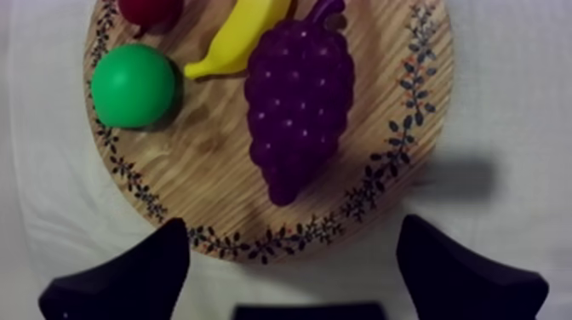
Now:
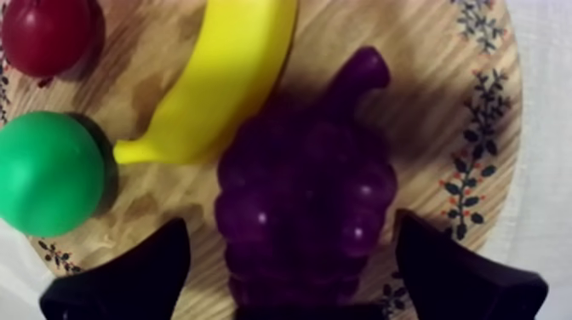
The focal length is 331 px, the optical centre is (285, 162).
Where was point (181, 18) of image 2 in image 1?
out of view
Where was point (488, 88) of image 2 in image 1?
[421, 16]
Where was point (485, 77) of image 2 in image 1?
[418, 9]
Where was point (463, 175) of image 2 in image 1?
[412, 75]
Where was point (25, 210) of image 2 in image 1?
[118, 96]
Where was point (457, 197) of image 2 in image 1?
[411, 91]
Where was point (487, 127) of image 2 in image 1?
[425, 41]
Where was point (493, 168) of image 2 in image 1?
[434, 69]
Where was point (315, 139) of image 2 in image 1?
[294, 27]
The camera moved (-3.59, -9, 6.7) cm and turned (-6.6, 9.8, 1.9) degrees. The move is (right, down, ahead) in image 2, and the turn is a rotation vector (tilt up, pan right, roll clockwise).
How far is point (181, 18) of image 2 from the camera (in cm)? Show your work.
Same point in image 1: out of view, so can't triangulate
Depth ≈ 14.1 cm
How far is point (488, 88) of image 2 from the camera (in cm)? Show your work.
Same point in image 1: (421, 16)
Lens distortion: too large to triangulate
Depth ≈ 12.4 cm
